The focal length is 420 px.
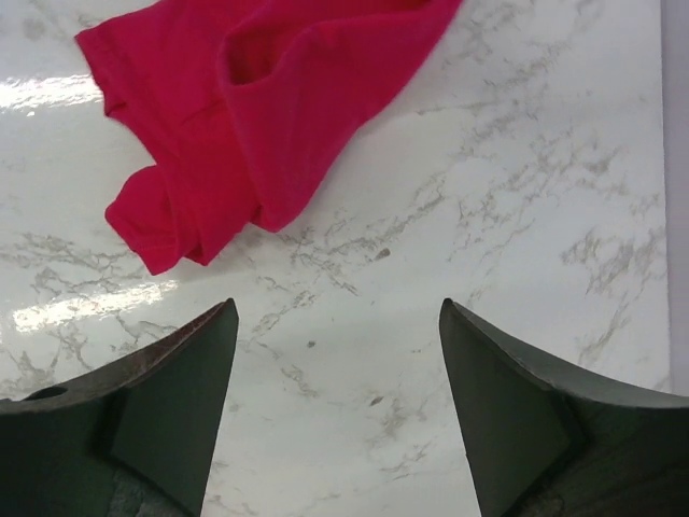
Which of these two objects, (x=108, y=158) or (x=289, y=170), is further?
(x=108, y=158)

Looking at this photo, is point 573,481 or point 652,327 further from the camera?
point 652,327

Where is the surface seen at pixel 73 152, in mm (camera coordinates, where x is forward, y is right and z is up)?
(282, -182, 73)

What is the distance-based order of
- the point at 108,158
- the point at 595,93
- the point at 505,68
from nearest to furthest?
the point at 108,158 < the point at 505,68 < the point at 595,93

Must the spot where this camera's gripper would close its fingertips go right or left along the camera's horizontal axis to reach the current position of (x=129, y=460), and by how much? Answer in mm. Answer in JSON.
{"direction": "left", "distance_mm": 37}

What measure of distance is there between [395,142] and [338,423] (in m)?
0.241

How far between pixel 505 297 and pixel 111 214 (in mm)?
331

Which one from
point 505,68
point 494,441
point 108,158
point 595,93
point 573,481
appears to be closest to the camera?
point 573,481

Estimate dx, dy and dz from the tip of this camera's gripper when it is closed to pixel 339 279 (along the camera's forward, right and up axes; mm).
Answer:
(195, 0, 4)

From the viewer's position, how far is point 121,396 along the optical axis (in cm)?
7.5

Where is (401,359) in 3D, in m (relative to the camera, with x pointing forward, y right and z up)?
(0.368, 0.051, -0.087)

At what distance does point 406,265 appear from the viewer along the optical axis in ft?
1.178

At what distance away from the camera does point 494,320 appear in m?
0.390

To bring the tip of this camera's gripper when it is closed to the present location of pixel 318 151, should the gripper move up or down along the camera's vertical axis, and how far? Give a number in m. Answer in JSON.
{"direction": "up", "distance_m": 0.090}

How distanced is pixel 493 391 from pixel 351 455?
301mm

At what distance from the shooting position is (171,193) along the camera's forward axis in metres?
0.257

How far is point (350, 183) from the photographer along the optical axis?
33.8 centimetres

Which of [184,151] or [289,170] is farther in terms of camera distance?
[184,151]

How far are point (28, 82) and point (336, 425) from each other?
1.105 feet

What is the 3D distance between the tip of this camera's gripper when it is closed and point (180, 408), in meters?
0.064

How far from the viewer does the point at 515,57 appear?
1.202ft

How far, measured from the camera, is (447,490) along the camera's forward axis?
397 millimetres

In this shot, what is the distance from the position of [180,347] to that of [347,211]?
246 mm

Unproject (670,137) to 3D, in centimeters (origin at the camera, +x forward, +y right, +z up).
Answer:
(41.9, 33.0, 12.3)

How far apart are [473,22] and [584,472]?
378 millimetres

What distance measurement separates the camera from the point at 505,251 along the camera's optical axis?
1.263ft

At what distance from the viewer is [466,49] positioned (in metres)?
0.353
